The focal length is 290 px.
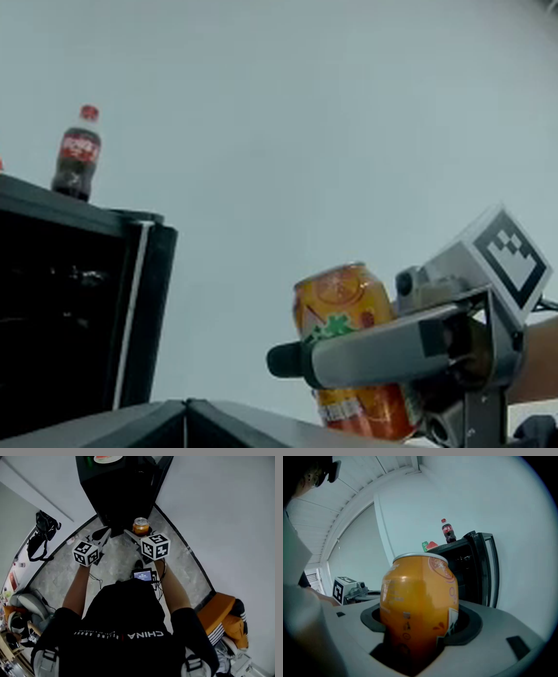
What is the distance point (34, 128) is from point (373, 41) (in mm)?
1113

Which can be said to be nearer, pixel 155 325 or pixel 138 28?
pixel 155 325

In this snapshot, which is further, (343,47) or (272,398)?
(343,47)

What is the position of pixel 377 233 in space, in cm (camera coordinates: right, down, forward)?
(27.8, 2.5, 85.1)

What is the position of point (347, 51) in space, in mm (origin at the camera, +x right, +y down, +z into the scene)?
(252, -572, 947)

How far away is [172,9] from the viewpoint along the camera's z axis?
0.914 metres

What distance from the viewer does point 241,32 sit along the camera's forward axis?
0.919 metres

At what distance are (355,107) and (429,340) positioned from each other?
2.929ft

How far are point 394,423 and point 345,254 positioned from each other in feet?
2.280

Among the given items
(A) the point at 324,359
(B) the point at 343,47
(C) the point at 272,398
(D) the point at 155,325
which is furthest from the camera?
(B) the point at 343,47

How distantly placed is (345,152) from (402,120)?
8.90 inches

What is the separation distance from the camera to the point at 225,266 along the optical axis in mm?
789

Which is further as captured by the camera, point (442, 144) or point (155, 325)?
point (442, 144)

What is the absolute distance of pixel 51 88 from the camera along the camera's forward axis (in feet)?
2.103

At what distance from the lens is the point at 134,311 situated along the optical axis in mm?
416

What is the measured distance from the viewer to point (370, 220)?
856 millimetres

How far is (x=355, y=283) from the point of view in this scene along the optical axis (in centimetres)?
18.3

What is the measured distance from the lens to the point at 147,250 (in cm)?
43.6

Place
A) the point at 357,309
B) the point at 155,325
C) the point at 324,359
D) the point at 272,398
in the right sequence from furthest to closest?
the point at 272,398, the point at 155,325, the point at 357,309, the point at 324,359

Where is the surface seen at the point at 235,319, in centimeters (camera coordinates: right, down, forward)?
(-11.2, 26.1, 77.1)

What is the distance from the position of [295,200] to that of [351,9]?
0.775 m

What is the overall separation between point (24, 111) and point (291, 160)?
751mm

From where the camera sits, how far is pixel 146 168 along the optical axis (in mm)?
805
